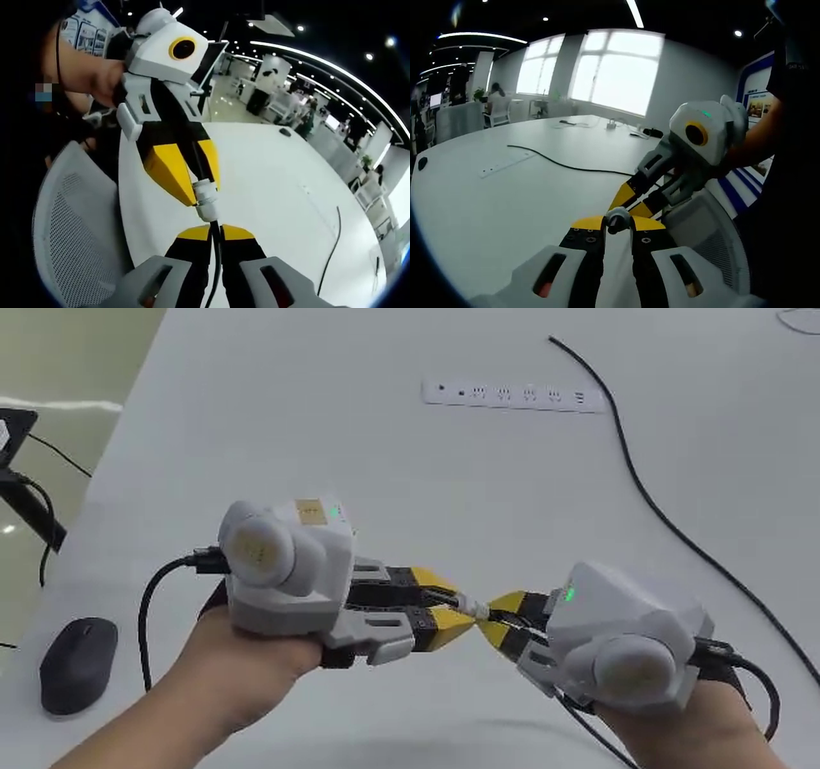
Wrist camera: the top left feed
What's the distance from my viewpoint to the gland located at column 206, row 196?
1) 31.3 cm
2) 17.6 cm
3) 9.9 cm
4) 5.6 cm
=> 3) 9.9 cm
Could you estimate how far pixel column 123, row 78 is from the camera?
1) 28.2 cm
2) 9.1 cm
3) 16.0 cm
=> 2) 9.1 cm
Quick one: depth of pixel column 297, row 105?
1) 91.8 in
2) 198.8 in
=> 1) 91.8 in
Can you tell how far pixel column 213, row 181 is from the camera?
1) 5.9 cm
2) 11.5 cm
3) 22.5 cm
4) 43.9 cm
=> 2) 11.5 cm
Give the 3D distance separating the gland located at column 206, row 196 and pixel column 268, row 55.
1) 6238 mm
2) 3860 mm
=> 1) 6238 mm
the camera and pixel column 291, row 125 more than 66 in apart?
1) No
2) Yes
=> 2) Yes
